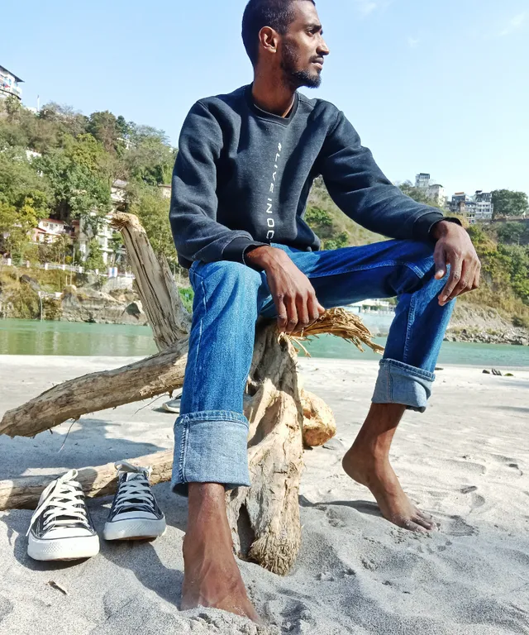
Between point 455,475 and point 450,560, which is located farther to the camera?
point 455,475

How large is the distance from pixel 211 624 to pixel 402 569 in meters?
0.69

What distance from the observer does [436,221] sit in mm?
1771

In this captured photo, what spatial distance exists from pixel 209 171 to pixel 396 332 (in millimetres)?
887

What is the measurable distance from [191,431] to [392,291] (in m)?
1.00

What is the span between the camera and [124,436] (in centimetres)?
354

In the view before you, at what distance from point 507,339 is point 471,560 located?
231 ft

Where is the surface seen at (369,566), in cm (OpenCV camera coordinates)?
(30, 72, 150)

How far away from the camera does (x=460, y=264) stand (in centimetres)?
166

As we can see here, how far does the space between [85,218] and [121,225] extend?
58367 millimetres

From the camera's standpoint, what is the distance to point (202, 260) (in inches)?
63.4

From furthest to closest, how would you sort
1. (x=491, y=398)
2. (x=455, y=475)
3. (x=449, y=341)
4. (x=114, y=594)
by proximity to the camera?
1. (x=449, y=341)
2. (x=491, y=398)
3. (x=455, y=475)
4. (x=114, y=594)

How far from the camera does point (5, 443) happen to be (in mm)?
3203

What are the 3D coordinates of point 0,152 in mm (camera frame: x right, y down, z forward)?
(-28683, -17910, 56469)

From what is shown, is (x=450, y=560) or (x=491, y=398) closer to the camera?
(x=450, y=560)

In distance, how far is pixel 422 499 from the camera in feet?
7.39

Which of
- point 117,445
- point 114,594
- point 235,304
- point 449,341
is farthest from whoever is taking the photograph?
point 449,341

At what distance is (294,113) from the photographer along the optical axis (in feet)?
6.99

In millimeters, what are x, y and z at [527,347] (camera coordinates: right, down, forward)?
(27153, 3112, 53625)

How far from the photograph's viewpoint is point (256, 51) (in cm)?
202

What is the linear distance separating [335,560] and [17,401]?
167 inches

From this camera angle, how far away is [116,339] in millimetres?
22672
